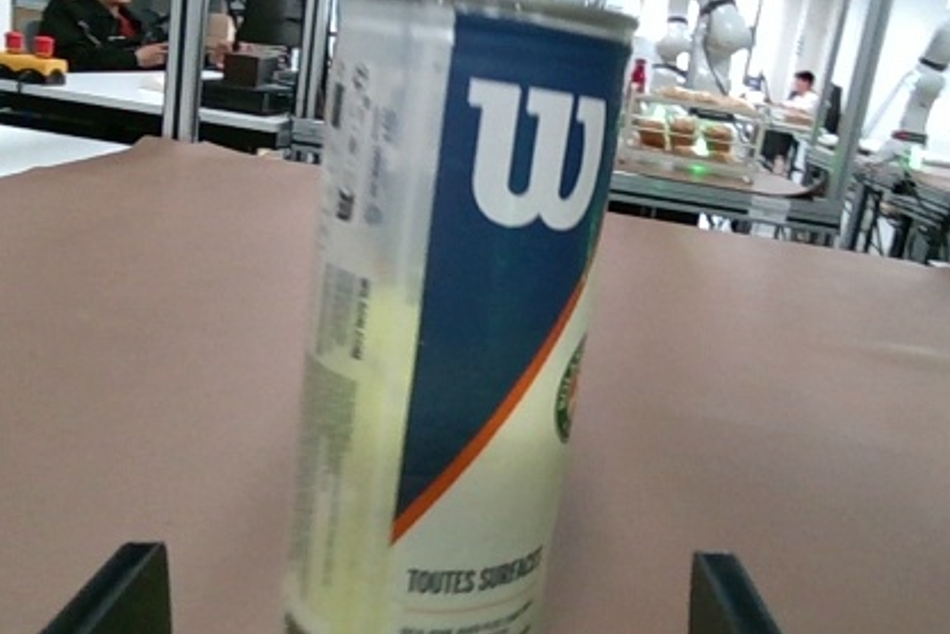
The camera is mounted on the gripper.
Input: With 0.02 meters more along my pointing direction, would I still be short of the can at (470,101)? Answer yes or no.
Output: Yes
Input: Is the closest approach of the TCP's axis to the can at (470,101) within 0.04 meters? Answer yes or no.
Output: No
